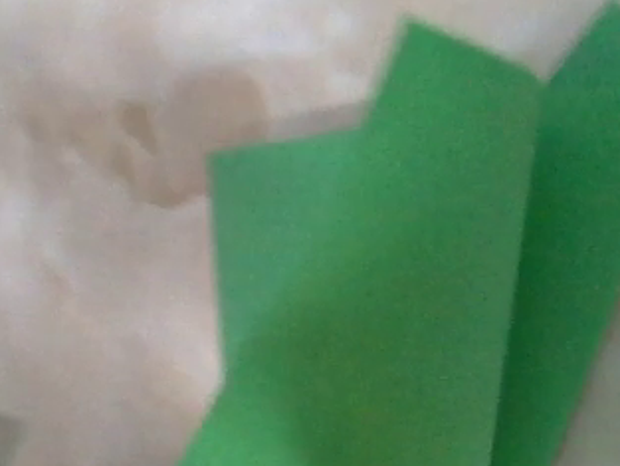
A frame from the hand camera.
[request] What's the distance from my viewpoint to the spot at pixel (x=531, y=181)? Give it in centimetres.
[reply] The camera is 10.9 cm from the spot at pixel (x=531, y=181).
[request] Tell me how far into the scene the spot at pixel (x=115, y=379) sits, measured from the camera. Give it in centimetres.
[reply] It's roughly 16.7 cm from the lens.
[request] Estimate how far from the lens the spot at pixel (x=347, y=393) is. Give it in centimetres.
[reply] Somewhere near 10.8 cm.
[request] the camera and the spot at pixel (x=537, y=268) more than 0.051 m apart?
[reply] Yes.
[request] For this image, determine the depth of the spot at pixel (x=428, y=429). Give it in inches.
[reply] The depth is 4.2 in.
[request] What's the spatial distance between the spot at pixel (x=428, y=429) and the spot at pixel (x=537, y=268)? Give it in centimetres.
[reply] Just about 2.6 cm.
